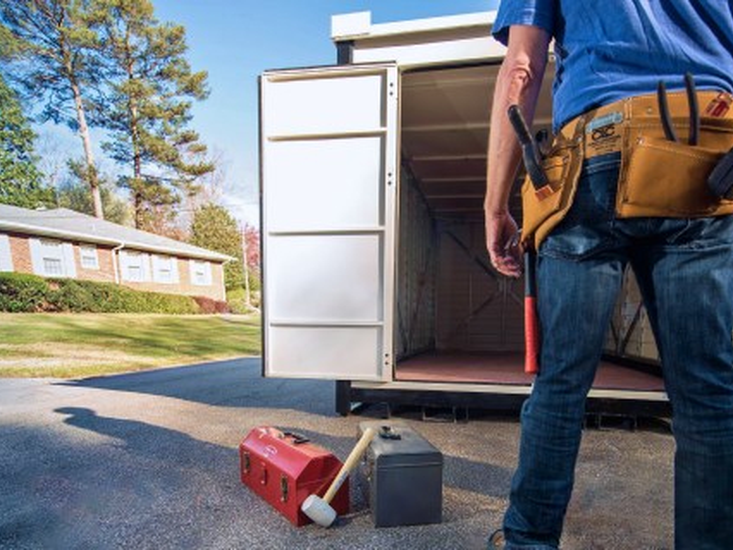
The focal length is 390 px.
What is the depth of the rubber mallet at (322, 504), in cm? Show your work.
Edge pixels: (376, 432), (305, 515)
Actual size ≈ 39.8 cm
Size in pixels = √((376 − 305)² + (515 − 432)²) = 109 px
Distance from the camera = focal length × actual size / size in pixels = 390 × 39.8 / 109 = 142.4 cm
